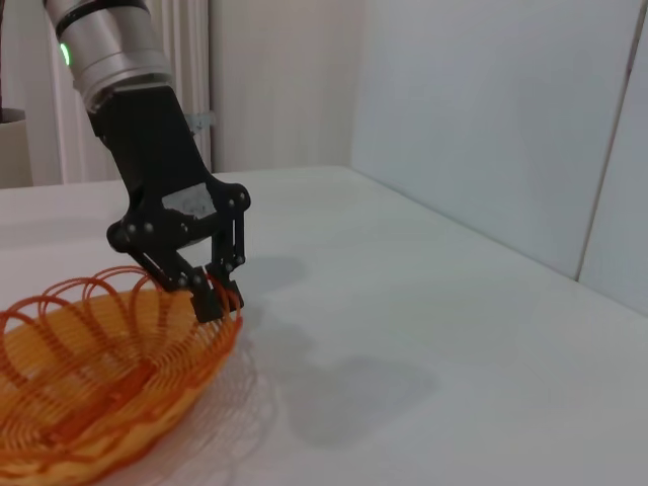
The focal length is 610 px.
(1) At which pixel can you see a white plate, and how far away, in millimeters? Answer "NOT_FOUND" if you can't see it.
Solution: NOT_FOUND
